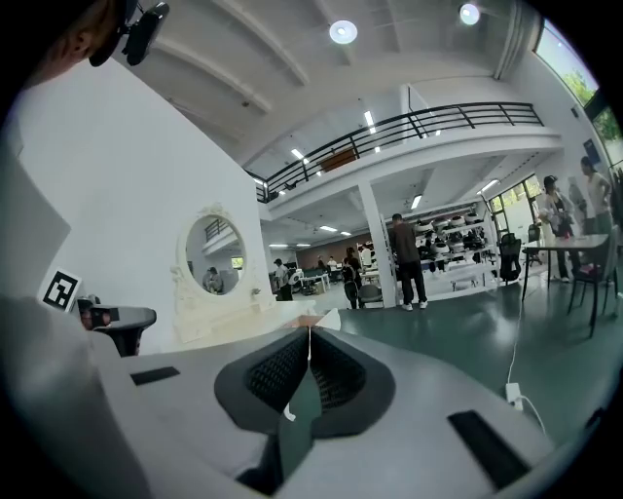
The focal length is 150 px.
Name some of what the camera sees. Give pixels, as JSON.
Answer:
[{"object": "mirror", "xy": [214, 255]}]

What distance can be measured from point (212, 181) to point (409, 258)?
2.482m

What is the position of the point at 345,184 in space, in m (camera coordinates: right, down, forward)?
(0.638, -1.340, 2.623)

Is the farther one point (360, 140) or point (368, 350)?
point (360, 140)

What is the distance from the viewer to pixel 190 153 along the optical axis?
76.5 centimetres

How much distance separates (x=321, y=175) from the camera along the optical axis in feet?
9.196

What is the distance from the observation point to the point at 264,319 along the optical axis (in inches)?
33.14

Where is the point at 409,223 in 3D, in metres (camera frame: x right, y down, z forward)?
(1.523, -0.481, 2.022)

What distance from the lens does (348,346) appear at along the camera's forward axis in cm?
7.5

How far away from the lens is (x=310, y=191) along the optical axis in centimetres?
300.2

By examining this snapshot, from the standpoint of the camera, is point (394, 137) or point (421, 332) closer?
point (421, 332)

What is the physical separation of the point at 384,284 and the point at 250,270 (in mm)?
2212

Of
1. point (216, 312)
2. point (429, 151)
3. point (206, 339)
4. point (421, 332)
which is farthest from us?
point (429, 151)

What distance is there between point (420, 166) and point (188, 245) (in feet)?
10.658

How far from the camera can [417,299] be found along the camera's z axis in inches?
82.80

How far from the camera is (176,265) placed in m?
0.652

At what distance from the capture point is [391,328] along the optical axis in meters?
1.591

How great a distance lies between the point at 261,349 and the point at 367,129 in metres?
3.815
